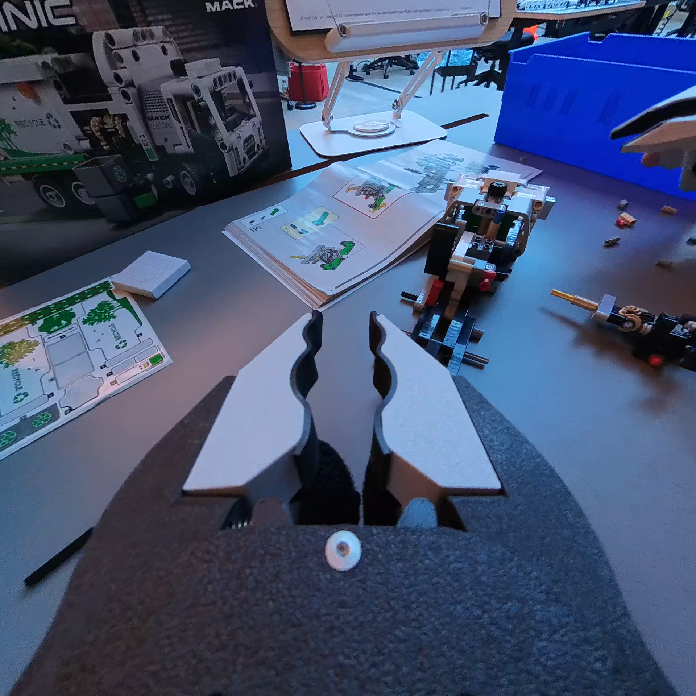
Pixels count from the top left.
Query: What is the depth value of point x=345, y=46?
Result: Approximately 33.5 cm.
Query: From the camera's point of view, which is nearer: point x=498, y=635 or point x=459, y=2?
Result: Point x=498, y=635.
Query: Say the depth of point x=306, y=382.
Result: Approximately 10.3 cm.
